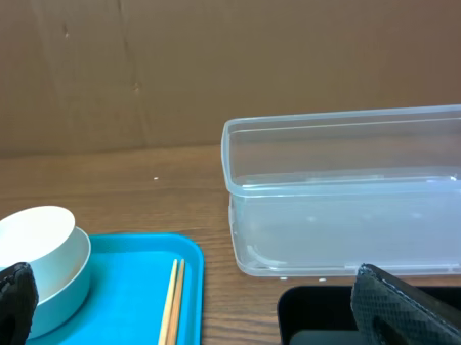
**Question:** Report the horizontal and vertical correction that brings the gripper in line with the small white dish located at (57, 307).
[A] 11.6 cm left and 16.2 cm down [B] 11.6 cm left and 16.2 cm up [C] 11.6 cm right and 16.2 cm up [D] 11.6 cm right and 16.2 cm down
**Answer:** [A] 11.6 cm left and 16.2 cm down

**Question:** Looking at this frame, how far are the fingertips from the white cup located at (33, 238)?
[A] 23.9 cm [B] 17.0 cm
**Answer:** [A] 23.9 cm

**Question:** In gripper-forward terms, how far away is the small white dish located at (57, 307) from the tips?
[A] 22.3 cm [B] 13.2 cm
**Answer:** [B] 13.2 cm

